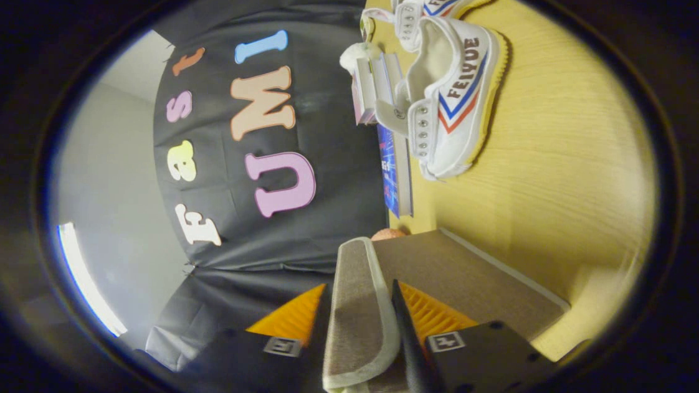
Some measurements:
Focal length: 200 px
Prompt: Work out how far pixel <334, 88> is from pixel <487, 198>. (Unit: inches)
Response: ~30.6 in

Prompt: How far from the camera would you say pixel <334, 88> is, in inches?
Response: ~28.7 in

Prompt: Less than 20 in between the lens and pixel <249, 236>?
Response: no

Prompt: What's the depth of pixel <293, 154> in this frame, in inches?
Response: ~31.7 in

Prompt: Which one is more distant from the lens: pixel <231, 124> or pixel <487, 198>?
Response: pixel <231, 124>

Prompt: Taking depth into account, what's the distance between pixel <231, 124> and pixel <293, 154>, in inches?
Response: ~14.2 in

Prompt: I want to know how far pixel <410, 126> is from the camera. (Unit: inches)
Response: ~7.6 in

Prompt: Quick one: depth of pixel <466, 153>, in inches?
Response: ~7.2 in

